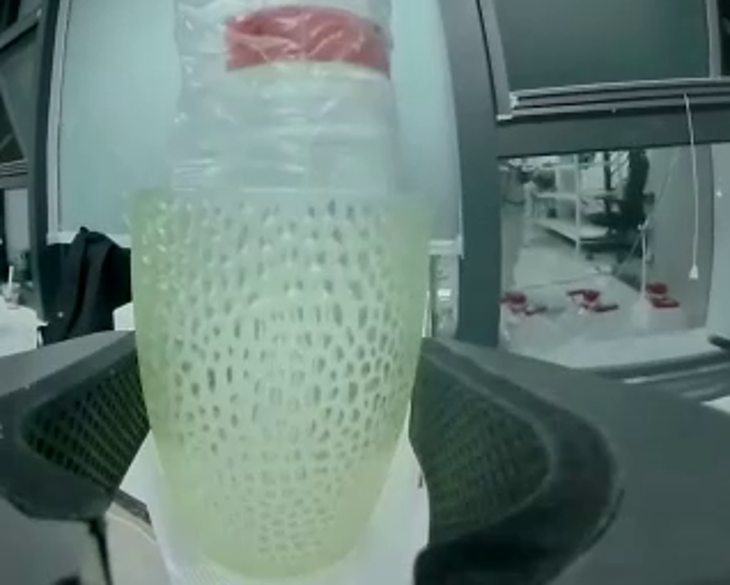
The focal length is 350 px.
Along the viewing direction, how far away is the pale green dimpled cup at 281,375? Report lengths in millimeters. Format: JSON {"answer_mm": 71}
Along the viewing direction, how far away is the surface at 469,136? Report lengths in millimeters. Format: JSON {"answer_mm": 711}
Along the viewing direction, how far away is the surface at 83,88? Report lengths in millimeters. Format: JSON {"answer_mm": 934}
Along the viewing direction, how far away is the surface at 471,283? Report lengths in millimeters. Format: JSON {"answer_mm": 818}
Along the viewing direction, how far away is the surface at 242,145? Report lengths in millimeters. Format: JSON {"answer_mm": 261}
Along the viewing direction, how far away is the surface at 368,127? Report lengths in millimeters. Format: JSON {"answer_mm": 289}
